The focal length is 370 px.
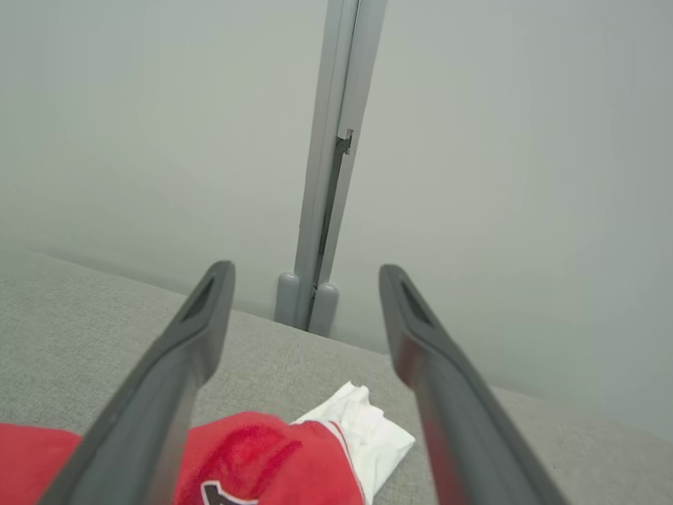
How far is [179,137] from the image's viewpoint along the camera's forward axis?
1.810 ft

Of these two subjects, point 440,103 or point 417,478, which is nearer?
point 417,478

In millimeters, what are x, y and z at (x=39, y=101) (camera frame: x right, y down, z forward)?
(-489, -249, 562)

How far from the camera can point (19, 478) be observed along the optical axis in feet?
0.60

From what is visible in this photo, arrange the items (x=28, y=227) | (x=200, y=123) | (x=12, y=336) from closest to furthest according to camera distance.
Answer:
(x=12, y=336) < (x=200, y=123) < (x=28, y=227)

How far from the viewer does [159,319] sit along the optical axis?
13.75 inches

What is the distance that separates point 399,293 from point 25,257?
1.552ft

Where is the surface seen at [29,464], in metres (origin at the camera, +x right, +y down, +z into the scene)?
(-0.174, 0.121, 0.190)

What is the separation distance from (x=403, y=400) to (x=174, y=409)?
0.29 meters

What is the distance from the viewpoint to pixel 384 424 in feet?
0.95

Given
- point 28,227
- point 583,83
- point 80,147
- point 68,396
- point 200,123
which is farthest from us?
point 28,227

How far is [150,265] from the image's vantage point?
68.0 centimetres

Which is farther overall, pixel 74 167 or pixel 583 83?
pixel 74 167

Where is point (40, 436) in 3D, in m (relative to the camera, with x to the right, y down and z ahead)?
(-0.181, 0.113, 0.207)

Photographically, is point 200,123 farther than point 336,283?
No

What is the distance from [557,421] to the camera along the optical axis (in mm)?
349

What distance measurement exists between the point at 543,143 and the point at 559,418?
317 mm

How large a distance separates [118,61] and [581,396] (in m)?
0.91

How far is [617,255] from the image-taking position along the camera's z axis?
0.52m

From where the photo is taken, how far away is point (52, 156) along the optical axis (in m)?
0.61

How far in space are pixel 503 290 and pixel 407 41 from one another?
37.7cm

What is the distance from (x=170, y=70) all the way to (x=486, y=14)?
41.5 centimetres

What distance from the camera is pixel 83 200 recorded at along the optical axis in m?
0.64
